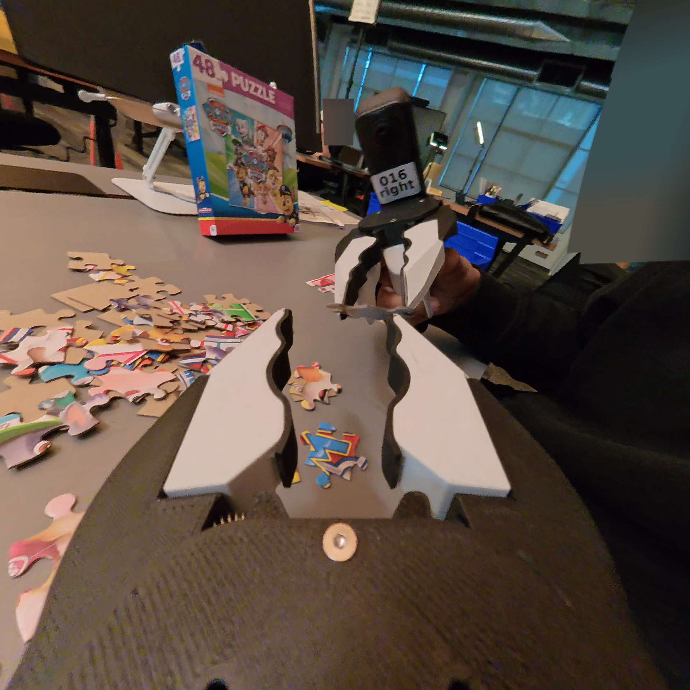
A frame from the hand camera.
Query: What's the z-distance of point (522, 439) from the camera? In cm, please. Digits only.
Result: 7.3
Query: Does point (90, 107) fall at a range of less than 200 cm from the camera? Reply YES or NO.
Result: YES
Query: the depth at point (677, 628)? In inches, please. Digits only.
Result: 6.0
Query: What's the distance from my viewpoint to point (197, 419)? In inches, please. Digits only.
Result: 3.1
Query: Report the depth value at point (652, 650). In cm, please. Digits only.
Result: 15.6
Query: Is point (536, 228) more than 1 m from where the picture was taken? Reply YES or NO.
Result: YES
